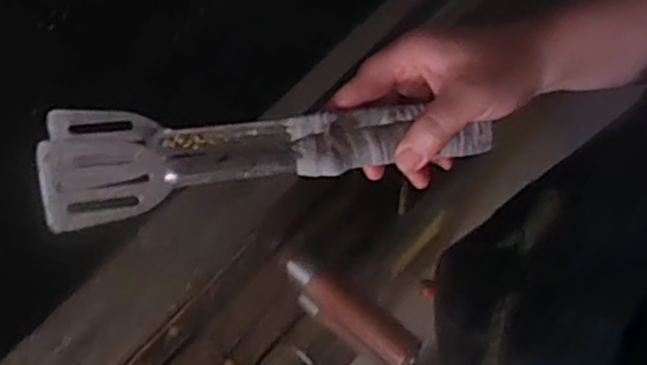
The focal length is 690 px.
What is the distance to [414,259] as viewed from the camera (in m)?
1.121

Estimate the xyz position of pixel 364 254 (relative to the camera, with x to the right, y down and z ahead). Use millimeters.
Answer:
(67, 117, 1128)

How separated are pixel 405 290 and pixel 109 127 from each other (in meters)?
0.808

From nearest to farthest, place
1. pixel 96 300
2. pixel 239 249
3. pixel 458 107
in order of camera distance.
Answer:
pixel 458 107
pixel 96 300
pixel 239 249

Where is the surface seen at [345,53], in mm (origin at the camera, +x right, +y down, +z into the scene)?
(18, -104, 558)

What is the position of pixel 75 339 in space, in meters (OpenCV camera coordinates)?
(-0.162, 0.102, 0.451)

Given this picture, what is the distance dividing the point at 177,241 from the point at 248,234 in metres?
0.053

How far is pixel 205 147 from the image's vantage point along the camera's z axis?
40.4 cm

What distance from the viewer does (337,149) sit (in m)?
0.378

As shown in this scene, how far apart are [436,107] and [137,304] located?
243 mm

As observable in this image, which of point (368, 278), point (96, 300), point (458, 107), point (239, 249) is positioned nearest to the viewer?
point (458, 107)

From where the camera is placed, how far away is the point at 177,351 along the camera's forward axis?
0.519 meters

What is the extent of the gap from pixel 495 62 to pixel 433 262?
77.8cm

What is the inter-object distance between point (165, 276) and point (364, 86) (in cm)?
19.3

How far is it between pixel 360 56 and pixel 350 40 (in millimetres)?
18

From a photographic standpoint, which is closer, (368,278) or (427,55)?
(427,55)

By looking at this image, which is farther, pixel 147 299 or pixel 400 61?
pixel 147 299

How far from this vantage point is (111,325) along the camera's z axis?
1.512 feet

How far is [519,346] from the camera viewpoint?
0.325 metres

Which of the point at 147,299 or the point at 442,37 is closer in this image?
the point at 442,37

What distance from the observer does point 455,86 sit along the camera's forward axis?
37.6 cm

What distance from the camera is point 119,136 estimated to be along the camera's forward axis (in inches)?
15.40

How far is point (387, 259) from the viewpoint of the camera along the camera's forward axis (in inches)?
44.44
